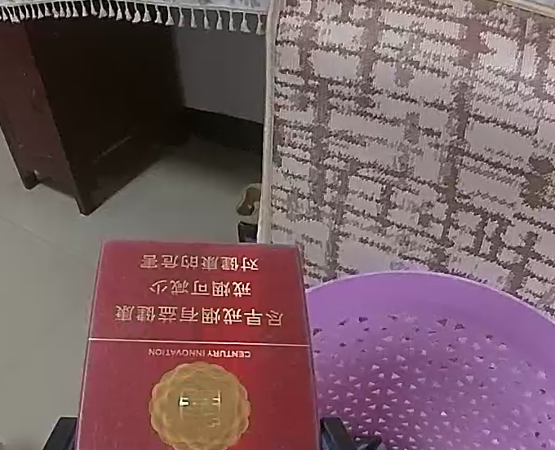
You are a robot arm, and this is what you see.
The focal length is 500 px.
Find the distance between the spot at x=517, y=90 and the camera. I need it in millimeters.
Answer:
about 351 millimeters
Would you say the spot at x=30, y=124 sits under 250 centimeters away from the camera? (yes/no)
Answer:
yes
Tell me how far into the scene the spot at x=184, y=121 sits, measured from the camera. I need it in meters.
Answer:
about 1.804 meters
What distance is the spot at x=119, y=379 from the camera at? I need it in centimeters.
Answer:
about 10.4 centimeters
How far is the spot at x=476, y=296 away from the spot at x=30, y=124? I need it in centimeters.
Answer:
about 147.3 centimeters
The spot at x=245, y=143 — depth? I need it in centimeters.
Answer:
about 176.2 centimeters
